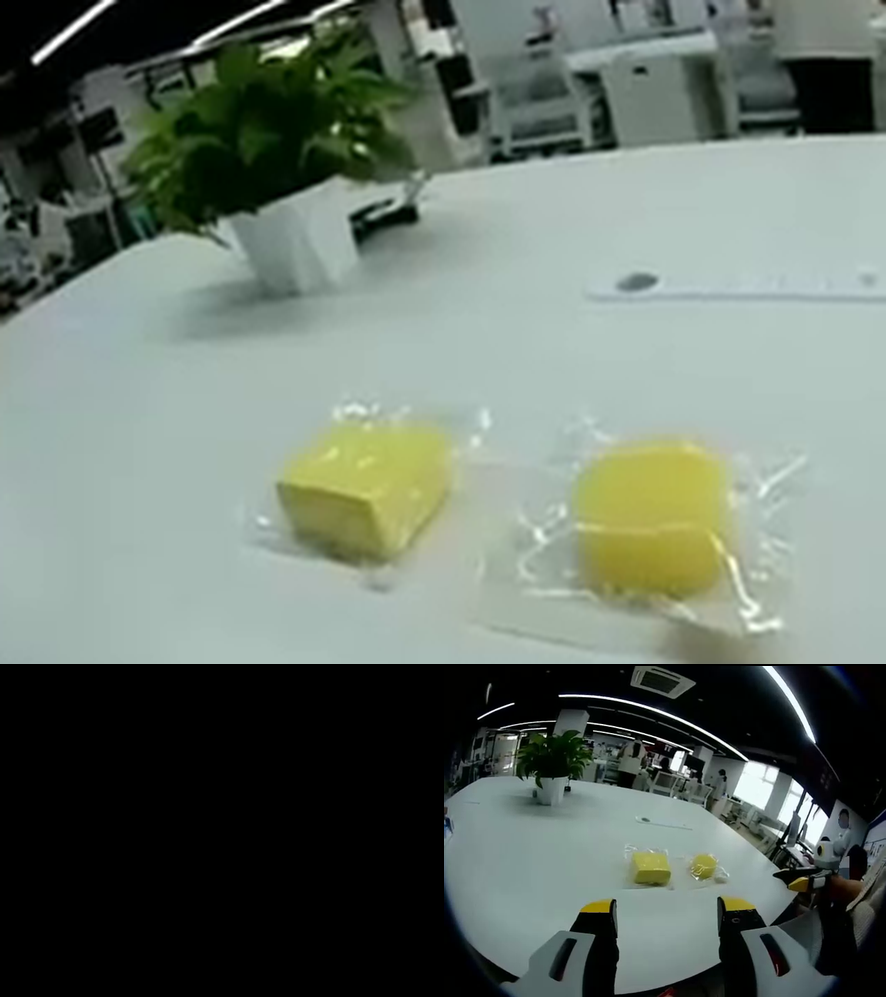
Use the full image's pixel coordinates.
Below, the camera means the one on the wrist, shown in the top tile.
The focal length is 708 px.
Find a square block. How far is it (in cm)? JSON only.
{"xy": [365, 488], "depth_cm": 39.1}
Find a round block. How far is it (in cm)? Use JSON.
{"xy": [652, 522], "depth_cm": 29.5}
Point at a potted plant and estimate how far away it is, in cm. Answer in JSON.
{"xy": [272, 168], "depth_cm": 80.3}
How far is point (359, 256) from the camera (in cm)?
99.1
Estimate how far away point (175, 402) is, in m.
0.724
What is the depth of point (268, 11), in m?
5.473
